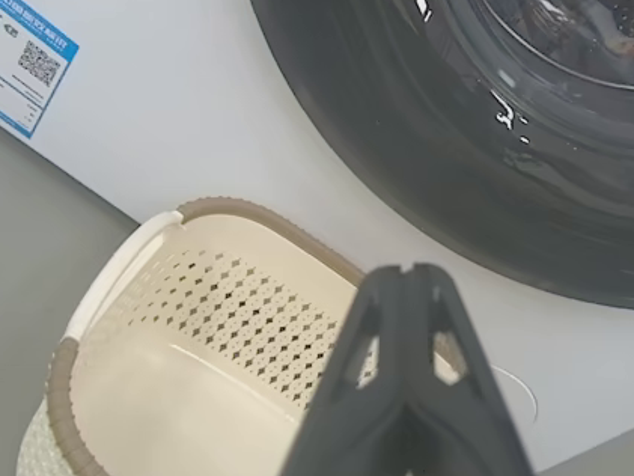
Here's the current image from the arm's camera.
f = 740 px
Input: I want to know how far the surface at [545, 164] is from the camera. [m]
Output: 0.424
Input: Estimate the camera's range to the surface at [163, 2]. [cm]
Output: 46.0
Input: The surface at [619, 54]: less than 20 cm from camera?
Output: No.
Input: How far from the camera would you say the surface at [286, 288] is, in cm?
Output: 54.6
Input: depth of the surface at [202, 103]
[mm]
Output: 501
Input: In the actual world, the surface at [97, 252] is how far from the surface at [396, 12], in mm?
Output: 308
